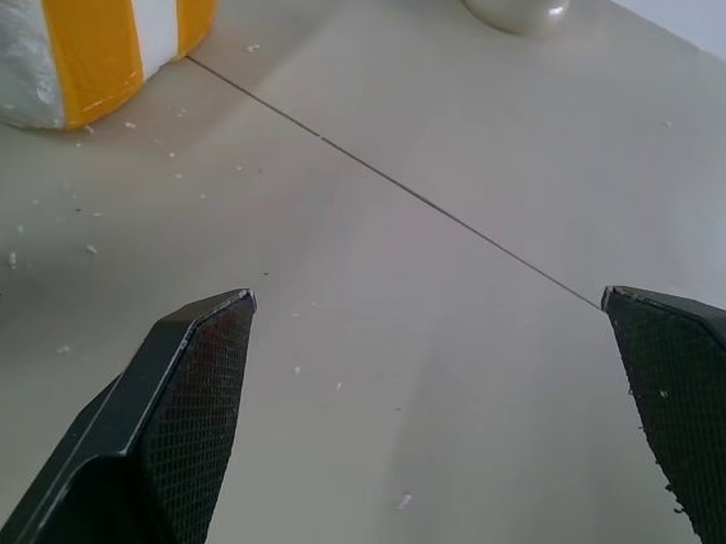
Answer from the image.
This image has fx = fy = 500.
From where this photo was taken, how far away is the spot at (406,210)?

Approximately 12.6in

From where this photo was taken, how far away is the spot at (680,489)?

Approximately 3.0in

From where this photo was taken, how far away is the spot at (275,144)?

Approximately 12.5in

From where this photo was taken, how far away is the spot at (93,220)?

Approximately 9.8in

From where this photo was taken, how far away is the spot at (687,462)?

Approximately 2.9in

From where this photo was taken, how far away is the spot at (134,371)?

Approximately 2.6in

